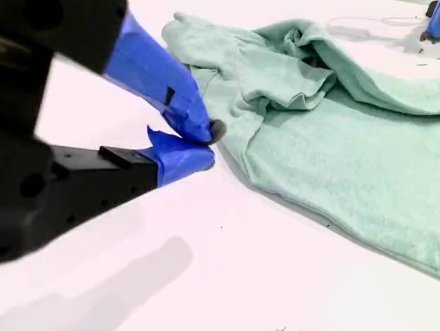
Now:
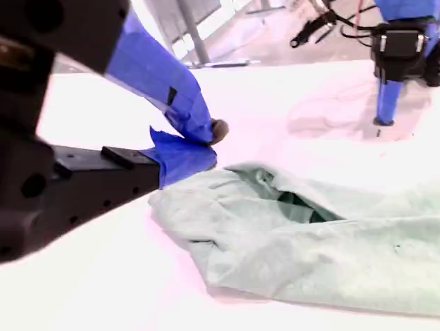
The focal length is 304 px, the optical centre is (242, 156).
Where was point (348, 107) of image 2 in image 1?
[393, 29]
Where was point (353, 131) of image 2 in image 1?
[394, 45]
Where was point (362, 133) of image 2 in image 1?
[404, 48]
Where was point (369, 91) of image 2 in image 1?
[417, 23]
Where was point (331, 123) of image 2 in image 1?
[373, 35]
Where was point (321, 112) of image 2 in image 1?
[364, 26]
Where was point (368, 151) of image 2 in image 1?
[407, 60]
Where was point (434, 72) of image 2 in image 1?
out of view
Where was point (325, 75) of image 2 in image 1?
[374, 4]
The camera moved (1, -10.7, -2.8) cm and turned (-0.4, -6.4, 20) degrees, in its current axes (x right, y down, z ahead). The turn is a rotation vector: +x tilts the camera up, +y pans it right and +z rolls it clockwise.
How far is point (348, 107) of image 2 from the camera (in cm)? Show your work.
Same point in image 1: (393, 29)
Lens distortion: too large to triangulate
Depth ≈ 26.7 cm
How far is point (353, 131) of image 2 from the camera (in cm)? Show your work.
Same point in image 1: (394, 45)
Lens distortion: too large to triangulate
Depth ≈ 24.7 cm
